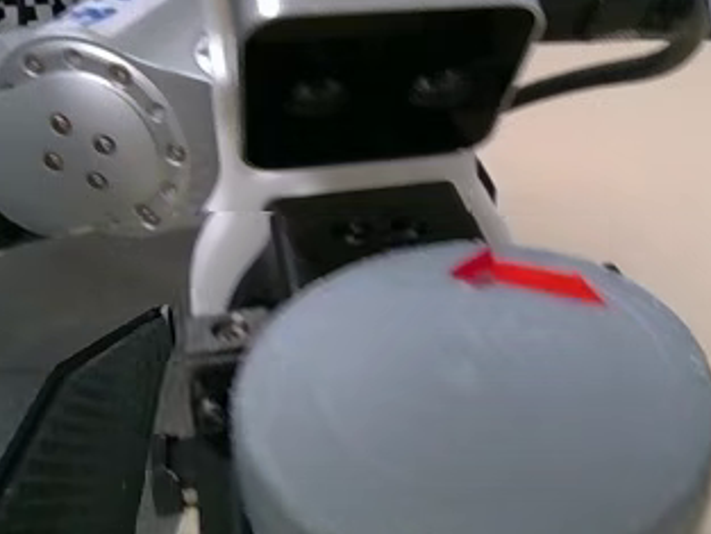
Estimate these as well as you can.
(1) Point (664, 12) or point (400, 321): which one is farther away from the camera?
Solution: Point (664, 12)
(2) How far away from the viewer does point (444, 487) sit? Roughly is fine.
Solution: 72 mm
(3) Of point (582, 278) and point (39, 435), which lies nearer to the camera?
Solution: Point (39, 435)
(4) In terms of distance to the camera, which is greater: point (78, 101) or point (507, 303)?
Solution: Point (78, 101)
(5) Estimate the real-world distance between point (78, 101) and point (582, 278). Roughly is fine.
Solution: 159 mm
